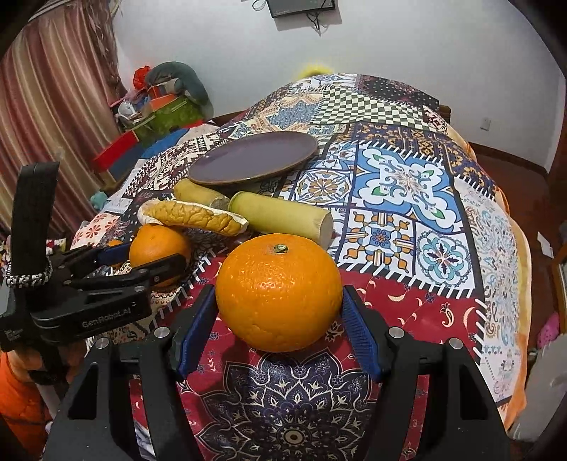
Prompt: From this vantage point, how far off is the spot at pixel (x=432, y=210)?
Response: The depth is 0.193 m.

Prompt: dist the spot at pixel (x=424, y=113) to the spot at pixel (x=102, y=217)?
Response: ~0.802 m

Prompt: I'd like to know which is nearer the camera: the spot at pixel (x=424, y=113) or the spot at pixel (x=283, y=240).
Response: Closer: the spot at pixel (x=283, y=240)

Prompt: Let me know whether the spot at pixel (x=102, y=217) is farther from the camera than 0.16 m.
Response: Yes.

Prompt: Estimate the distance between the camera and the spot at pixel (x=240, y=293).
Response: 0.092 m from the camera.

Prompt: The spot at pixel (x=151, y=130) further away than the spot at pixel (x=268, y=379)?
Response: Yes.

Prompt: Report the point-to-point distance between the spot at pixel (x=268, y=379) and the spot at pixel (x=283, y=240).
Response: Around 0.083 m, point to point.

